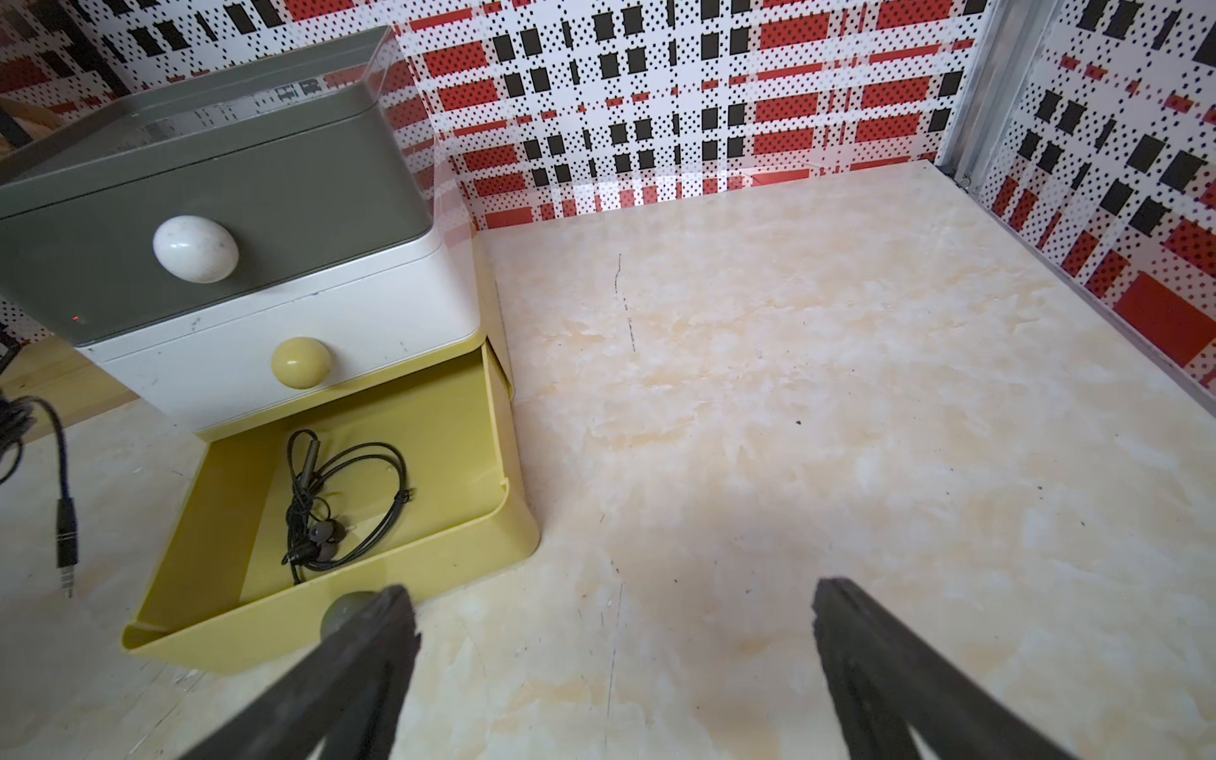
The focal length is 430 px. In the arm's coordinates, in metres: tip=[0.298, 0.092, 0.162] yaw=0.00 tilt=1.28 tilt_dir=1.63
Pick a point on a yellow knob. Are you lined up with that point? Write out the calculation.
Yellow knob: at (301, 360)
Going straight down, the gripper lands at: (670, 742)
Offset right in the picture ~ -0.189 m
Offset up in the picture ~ 0.147 m
Picture right, in the arm's axes = (cos(yaw), sin(yaw)) = (cos(0.00), sin(0.00)) = (1.000, 0.000)
Picture up, in the arm's axes = (-sin(yaw), cos(yaw)) = (0.000, 1.000)
Move = offset right * picture right + offset up * picture up = -0.189 * (1.000, 0.000) + 0.147 * (0.000, 1.000) = (-0.189, 0.147) m
Target = tip + move = (0.298, 0.092) + (-0.189, 0.147) = (0.109, 0.239) m
Length of the move = sqrt((-0.189)**2 + 0.147**2) = 0.239 m
Lined up (within 0.02 m)? 0.239 >= 0.02, so no
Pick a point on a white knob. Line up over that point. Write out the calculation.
White knob: at (192, 244)
Going straight down, the gripper lands at: (670, 742)
Offset right in the picture ~ -0.188 m
Offset up in the picture ~ 0.141 m
Picture right, in the arm's axes = (cos(yaw), sin(yaw)) = (cos(0.00), sin(0.00)) = (1.000, 0.000)
Picture up, in the arm's axes = (-sin(yaw), cos(yaw)) = (0.000, 1.000)
Move = offset right * picture right + offset up * picture up = -0.188 * (1.000, 0.000) + 0.141 * (0.000, 1.000) = (-0.188, 0.141) m
Target = tip + move = (0.298, 0.092) + (-0.188, 0.141) = (0.110, 0.233) m
Length of the move = sqrt((-0.188)**2 + 0.141**2) = 0.235 m
Already lined up (within 0.02 m)? 0.235 >= 0.02, so no
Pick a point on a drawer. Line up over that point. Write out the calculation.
Drawer: at (466, 468)
Going straight down, the gripper lands at: (670, 742)
Offset right in the picture ~ -0.134 m
Offset up in the picture ~ 0.146 m
Picture right, in the arm's axes = (cos(yaw), sin(yaw)) = (cos(0.00), sin(0.00)) = (1.000, 0.000)
Picture up, in the arm's axes = (-sin(yaw), cos(yaw)) = (0.000, 1.000)
Move = offset right * picture right + offset up * picture up = -0.134 * (1.000, 0.000) + 0.146 * (0.000, 1.000) = (-0.134, 0.146) m
Target = tip + move = (0.298, 0.092) + (-0.134, 0.146) = (0.164, 0.238) m
Length of the move = sqrt((-0.134)**2 + 0.146**2) = 0.198 m
Already lined up (within 0.02 m)? 0.198 >= 0.02, so no
